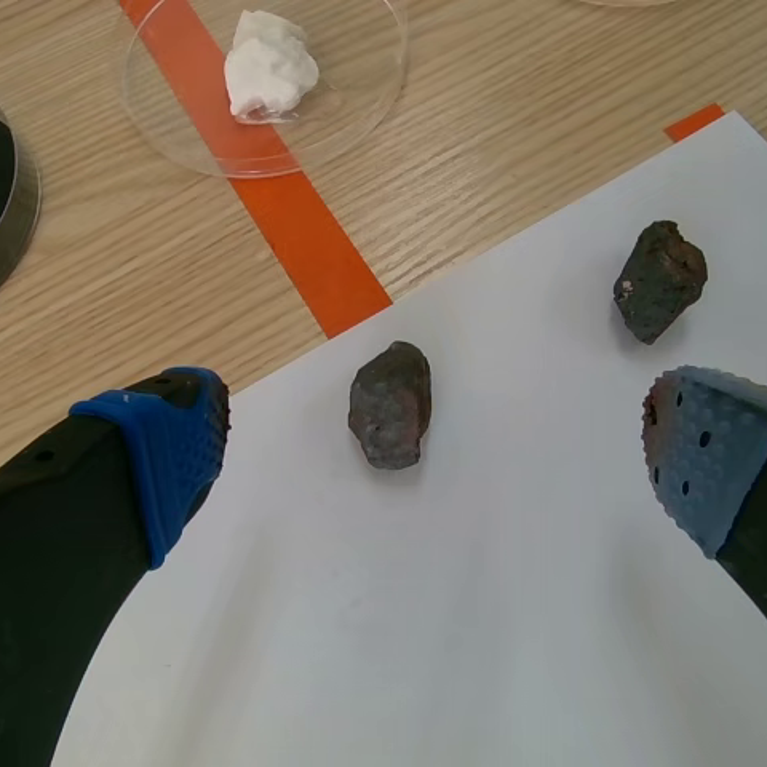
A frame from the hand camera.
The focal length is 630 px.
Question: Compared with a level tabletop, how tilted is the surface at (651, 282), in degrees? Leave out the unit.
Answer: 60

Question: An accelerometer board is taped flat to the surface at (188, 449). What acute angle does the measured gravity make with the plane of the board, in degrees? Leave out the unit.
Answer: 11

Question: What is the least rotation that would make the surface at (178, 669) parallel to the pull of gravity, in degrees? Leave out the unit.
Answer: 89

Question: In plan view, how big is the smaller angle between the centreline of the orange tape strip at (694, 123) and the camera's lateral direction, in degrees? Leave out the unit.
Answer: 31

